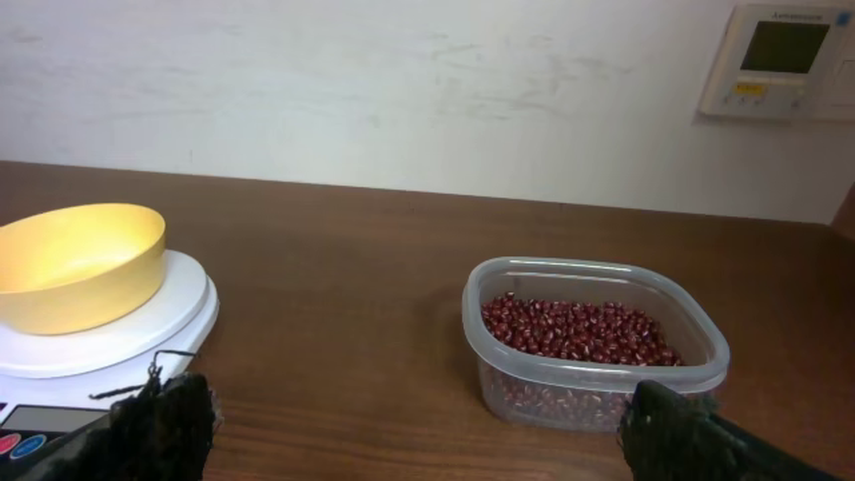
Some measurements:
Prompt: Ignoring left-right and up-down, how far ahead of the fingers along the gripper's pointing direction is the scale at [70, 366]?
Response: Approx. 5.5 inches

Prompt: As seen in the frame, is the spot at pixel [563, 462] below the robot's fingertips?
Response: Yes

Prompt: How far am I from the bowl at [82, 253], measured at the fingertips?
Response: Approx. 14.9 inches

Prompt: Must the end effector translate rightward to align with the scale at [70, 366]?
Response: No

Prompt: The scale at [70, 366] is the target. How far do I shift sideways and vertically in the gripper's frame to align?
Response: 8.8 inches to the left and 4.5 inches down

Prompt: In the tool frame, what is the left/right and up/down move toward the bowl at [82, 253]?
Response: 11.0 inches to the left and 3.3 inches down

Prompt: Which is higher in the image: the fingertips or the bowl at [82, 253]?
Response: The bowl at [82, 253]

